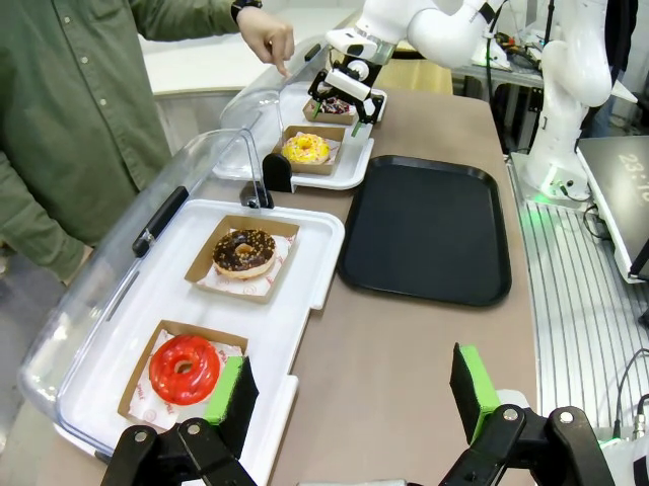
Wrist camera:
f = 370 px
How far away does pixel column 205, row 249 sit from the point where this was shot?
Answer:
Along the camera's viewing axis, pixel column 205, row 249 is 53.9 cm out.
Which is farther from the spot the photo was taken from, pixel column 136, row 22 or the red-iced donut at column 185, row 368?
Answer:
Of pixel column 136, row 22 and the red-iced donut at column 185, row 368, the camera is farther from pixel column 136, row 22.
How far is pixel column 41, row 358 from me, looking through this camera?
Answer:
The distance from the camera to pixel column 41, row 358 is 25.4 cm.
